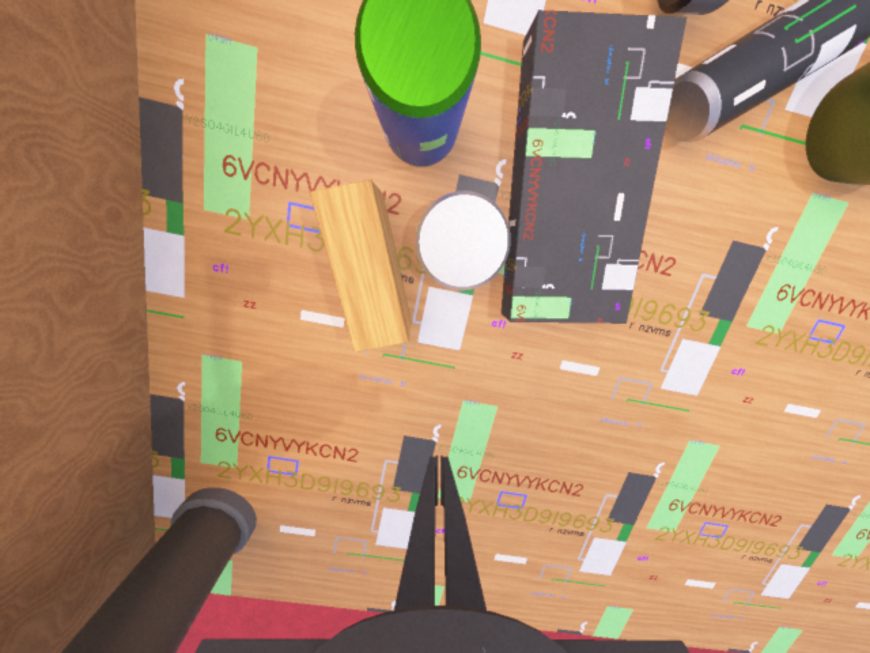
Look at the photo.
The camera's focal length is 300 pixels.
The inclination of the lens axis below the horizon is 74 degrees.
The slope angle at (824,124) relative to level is 75 degrees.
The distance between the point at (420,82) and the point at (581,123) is 15.3 cm.
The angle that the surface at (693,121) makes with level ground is 90 degrees.
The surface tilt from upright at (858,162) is 9 degrees.
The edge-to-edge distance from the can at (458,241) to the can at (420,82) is 3.0 cm.
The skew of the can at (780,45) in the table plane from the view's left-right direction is 31 degrees.
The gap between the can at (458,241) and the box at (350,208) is 2.0 cm.
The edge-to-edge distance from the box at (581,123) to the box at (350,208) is 9.4 cm.
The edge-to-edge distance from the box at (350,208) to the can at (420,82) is 3.3 cm.
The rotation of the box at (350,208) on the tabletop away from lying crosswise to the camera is 79 degrees.
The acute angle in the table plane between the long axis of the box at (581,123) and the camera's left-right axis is 89 degrees.
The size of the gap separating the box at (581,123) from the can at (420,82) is 5.2 cm.
